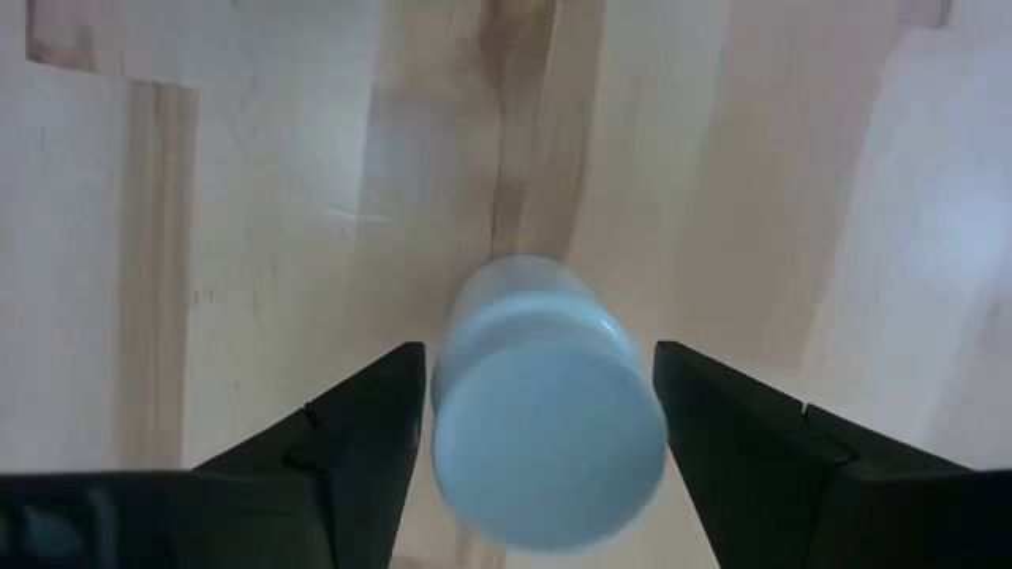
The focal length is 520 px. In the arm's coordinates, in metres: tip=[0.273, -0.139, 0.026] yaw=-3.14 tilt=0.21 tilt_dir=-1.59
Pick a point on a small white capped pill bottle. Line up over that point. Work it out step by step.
Small white capped pill bottle: pixel (546, 403)
Going straight down, the gripper lands at: (552, 369)
Error right in the image ≈ -0.004 m
Error up in the image ≈ 0.005 m, ignoring height (the point only appears below the landing spot because of the viewpoint)
Image right, in the arm's axes = (cos(yaw), sin(yaw)) = (cos(-3.14), sin(-3.14)) = (-1.000, -0.002)
Image up, in the arm's axes = (-sin(yaw), cos(yaw)) = (0.002, -1.000)
Move = error right * image right + error up * image up = -0.004 * (-1.000, -0.002) + 0.005 * (0.002, -1.000) = (0.004, -0.005) m
Goal = tip + move = (0.273, -0.139) + (0.004, -0.005) = (0.277, -0.144) m
Distance to move = sqrt(0.004^2 + (-0.005)^2) = 0.006 m
Lined up before moving (within 0.02 m)? 0.006 < 0.02, so yes
